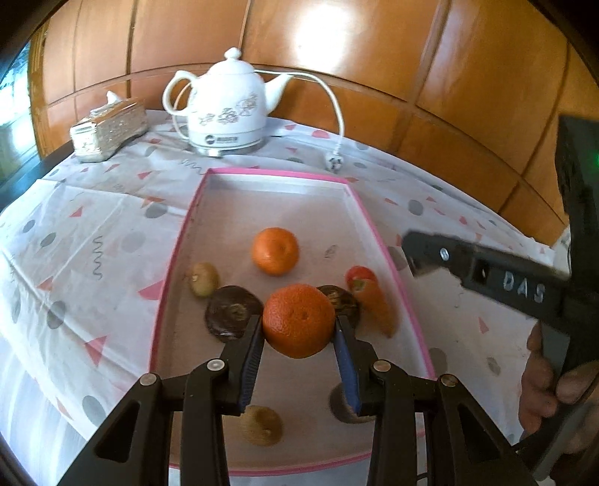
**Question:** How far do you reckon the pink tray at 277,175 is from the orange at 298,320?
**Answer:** 22.1 cm

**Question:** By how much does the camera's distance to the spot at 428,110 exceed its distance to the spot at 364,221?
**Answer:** 11.3 cm

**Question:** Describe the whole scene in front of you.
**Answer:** Your black gripper is holding a round orange fruit above a white tray with a pink rim, which has several other fruits and vegetables in it. The tray sits on a table covered with a patterned white cloth, with a white kettle and a tissue box behind it. There are curved, glossy wooden panels in the background, and a person's hand is visible on the right.

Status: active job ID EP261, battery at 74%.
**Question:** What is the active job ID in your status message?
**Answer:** The active job ID is EP261.

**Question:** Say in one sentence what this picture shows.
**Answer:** A black gripper holds an orange fruit over a pink-rimmed tray of produce on a table covered with a patterned cloth.

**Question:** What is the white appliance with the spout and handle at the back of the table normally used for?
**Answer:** Boiling water

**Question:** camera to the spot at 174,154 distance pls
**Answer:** 32.4 cm

